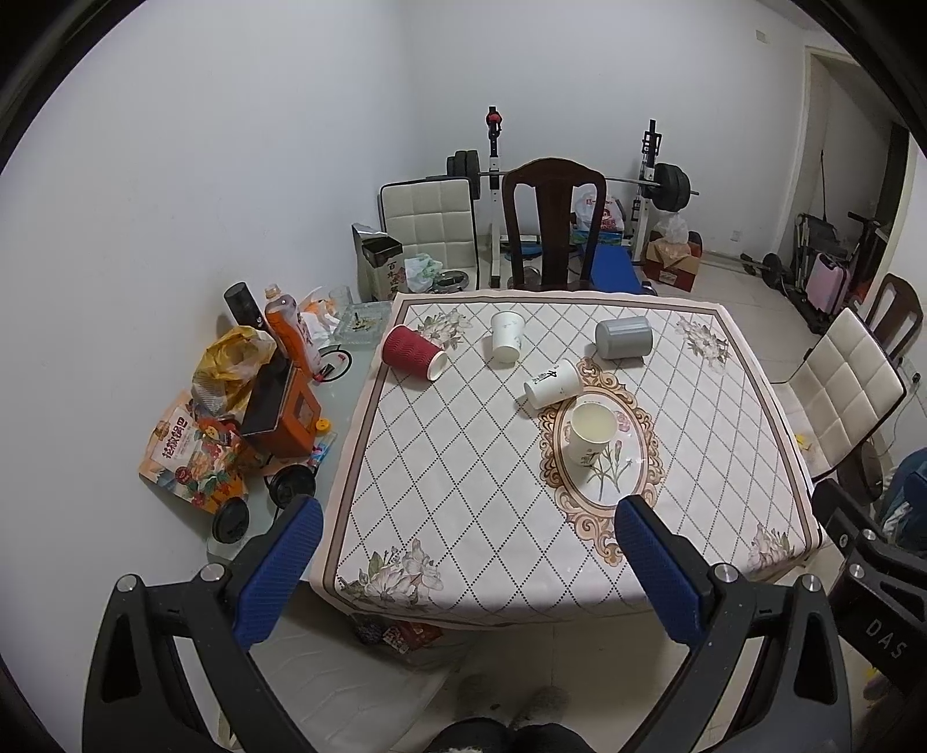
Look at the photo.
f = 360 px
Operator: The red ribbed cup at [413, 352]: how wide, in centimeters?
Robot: 7.8 cm.
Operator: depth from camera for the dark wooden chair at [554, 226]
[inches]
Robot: 50.2 in.
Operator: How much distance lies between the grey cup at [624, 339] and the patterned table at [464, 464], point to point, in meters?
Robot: 0.386 m.
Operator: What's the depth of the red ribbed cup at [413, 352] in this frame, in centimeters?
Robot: 65.7 cm.
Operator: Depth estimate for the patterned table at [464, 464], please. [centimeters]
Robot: 57.0 cm.
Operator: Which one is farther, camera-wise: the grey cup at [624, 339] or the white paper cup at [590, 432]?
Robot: The grey cup.
